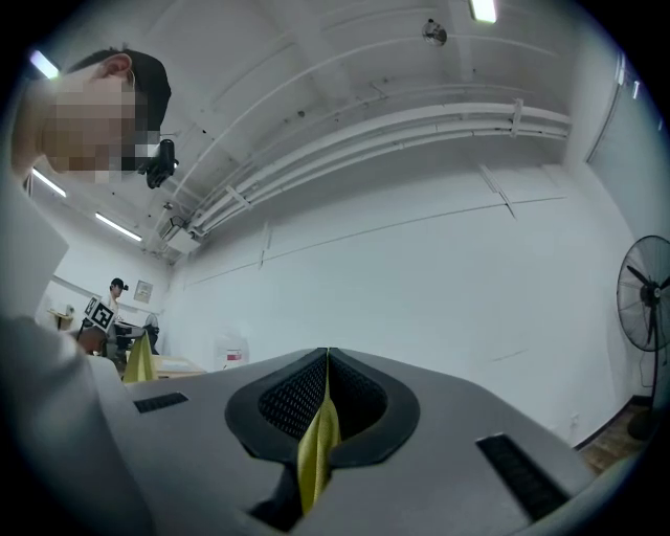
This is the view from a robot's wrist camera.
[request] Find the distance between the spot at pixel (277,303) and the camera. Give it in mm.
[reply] It's roughly 1398 millimetres from the lens.
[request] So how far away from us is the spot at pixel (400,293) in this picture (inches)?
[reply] Maybe 40.2 inches.
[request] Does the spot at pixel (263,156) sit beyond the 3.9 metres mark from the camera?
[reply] no
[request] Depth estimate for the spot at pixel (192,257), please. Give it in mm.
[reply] Looks like 2848 millimetres.
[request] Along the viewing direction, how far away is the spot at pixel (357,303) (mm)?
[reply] 1117 millimetres from the camera.
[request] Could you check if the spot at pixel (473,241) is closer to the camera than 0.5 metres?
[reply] no
